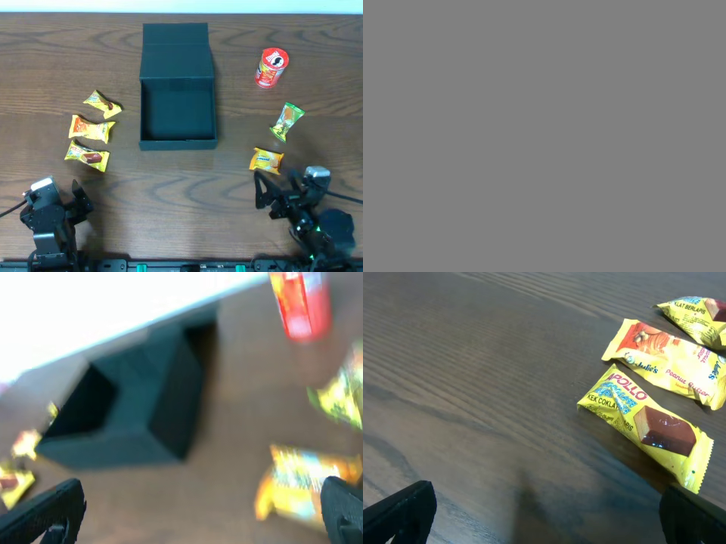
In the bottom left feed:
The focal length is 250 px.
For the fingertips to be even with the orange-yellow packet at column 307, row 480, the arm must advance eighty-five millimetres.
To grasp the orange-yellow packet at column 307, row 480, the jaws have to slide right.
